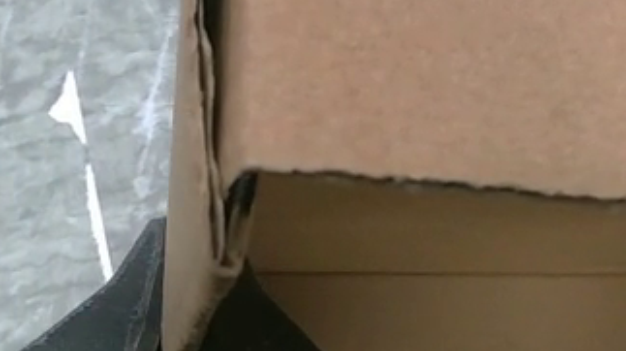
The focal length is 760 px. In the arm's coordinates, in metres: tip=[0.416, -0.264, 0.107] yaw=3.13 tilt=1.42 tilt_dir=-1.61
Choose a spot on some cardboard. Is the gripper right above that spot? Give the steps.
Cardboard: at (512, 82)
Going straight down, the gripper lands at: (198, 240)
Offset right in the image: about 0.015 m
Offset up in the image: about -0.025 m (as if seen from straight overhead; perspective puts the point's pixel above the landing spot)
Image right, in the arm's axes = (cos(yaw), sin(yaw)) = (cos(3.13), sin(3.13)) = (-1.000, 0.012)
Image up, in the arm's axes = (-sin(yaw), cos(yaw)) = (-0.012, -1.000)
Move = offset right * image right + offset up * image up = 0.015 * (-1.000, 0.012) + (-0.025) * (-0.012, -1.000) = (-0.015, 0.025) m
Target = tip + move = (0.416, -0.264) + (-0.015, 0.025) = (0.401, -0.239) m
Length of the move = sqrt((-0.015)^2 + 0.025^2) = 0.029 m
Lined up (within 0.02 m)? 0.029 >= 0.02, so no
